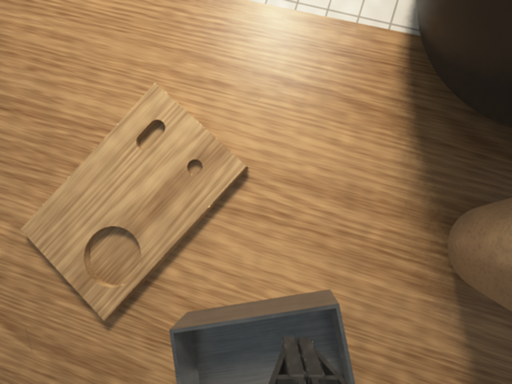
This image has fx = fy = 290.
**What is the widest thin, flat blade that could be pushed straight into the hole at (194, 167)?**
1.0 centimeters

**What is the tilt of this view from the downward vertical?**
7°

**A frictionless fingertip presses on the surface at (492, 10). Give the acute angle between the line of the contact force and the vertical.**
83°

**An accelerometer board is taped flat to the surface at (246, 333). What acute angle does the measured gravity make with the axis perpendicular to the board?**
0°

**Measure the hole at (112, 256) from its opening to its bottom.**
0.6 centimeters

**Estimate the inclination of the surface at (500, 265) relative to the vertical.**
6°

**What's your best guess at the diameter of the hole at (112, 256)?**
4.0 centimeters

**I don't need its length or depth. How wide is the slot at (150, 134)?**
1.2 centimeters

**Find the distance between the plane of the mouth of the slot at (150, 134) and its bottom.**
0.6 centimeters

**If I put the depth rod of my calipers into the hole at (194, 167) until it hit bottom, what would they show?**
0.4 centimeters

